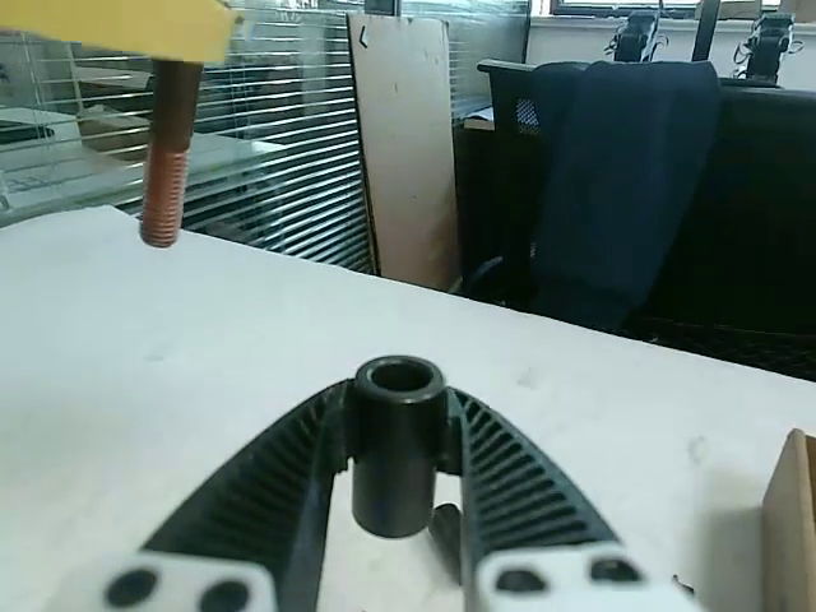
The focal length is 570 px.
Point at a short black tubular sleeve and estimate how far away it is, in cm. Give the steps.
Location: (398, 440)
Opposite edges: (386, 537), (405, 356)
Apparent size = sqrt((405 - 386)^2 + (537 - 356)^2) = 182 px
Actual size ≈ 4.2 cm
Distance = focal length * actual size / apparent size = 570 * 4.2 / 182 = 13.2 cm
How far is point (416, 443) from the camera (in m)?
0.124
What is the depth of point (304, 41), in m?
1.190
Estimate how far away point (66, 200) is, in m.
0.786
